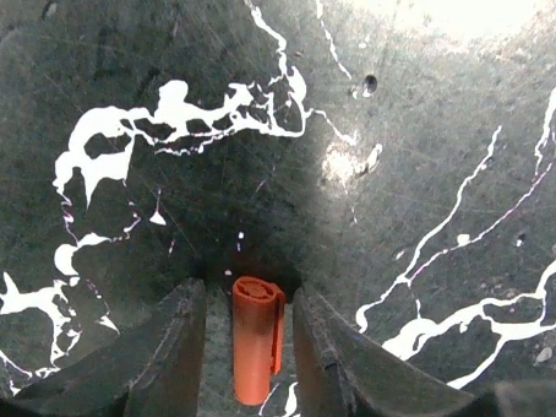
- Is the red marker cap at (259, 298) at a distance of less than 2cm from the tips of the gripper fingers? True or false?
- True.
